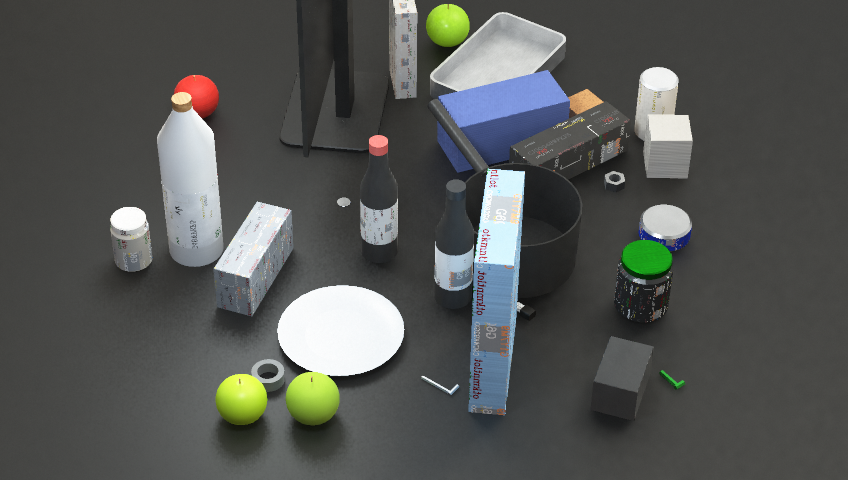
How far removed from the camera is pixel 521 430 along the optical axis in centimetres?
273.0

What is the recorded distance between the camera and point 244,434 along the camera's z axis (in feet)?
8.922

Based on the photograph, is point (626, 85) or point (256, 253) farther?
point (626, 85)

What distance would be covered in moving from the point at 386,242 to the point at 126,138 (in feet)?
1.818

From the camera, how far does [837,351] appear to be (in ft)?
9.369

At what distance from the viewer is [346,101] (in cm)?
322.5

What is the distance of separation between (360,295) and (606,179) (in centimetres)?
49.6

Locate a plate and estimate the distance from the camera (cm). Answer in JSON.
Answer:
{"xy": [340, 330], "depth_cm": 287.3}

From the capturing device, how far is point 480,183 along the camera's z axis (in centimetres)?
300.0

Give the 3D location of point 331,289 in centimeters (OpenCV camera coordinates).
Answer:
(-14.7, 7.8, 292.5)

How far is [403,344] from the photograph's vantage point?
285.8cm

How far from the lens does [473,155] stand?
3.007 meters

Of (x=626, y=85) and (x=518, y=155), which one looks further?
(x=626, y=85)

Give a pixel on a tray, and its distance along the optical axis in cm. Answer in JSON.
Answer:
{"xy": [499, 55], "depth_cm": 340.0}

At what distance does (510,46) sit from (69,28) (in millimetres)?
825

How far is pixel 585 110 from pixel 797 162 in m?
0.376

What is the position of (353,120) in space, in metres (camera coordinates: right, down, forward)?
(-0.124, -0.210, 3.245)

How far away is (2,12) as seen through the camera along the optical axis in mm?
3489
